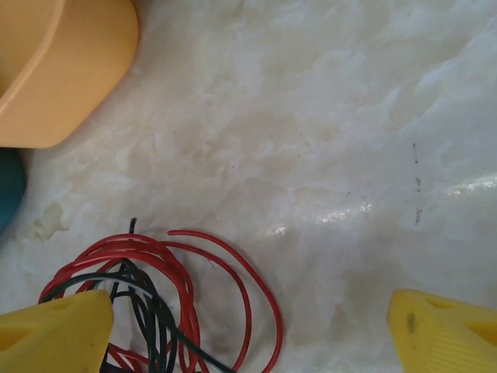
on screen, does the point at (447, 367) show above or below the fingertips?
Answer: Below
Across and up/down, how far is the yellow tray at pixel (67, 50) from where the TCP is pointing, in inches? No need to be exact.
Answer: Left: 4 inches, then up: 3 inches
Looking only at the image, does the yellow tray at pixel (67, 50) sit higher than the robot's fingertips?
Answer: Yes
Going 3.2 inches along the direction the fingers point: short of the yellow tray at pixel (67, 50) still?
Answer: Yes
